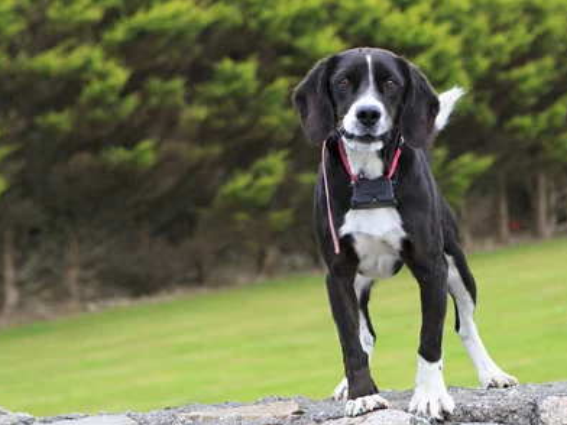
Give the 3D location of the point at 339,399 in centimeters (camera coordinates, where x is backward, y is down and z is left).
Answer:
(-968, 77, -23)

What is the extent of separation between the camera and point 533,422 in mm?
8214

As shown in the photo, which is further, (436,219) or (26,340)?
(26,340)

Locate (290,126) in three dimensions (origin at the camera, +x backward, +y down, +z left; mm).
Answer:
(-36605, -1328, -100)

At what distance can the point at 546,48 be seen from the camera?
44341mm

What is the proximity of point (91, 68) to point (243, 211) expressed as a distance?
4.81 meters

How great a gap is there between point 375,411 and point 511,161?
36134mm

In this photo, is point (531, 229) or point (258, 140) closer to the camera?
point (258, 140)

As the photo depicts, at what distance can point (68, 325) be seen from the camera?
30941mm

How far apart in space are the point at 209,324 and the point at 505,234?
17.6 meters

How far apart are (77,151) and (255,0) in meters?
4.14

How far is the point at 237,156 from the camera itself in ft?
121

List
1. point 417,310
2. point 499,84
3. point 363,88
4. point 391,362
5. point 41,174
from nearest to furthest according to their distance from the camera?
point 363,88 < point 391,362 < point 417,310 < point 41,174 < point 499,84

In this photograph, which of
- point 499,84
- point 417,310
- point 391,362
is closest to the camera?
point 391,362

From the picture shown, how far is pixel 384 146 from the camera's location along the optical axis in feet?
27.0

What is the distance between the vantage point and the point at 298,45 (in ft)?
119

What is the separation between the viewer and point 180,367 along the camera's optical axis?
22.4 meters

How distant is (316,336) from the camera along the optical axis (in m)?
24.9

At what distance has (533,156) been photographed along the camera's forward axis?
4523 cm

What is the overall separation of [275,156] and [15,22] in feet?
18.4

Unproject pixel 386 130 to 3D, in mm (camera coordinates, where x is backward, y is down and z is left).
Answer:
(-7987, -275, -348)

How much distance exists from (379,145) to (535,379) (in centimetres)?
972
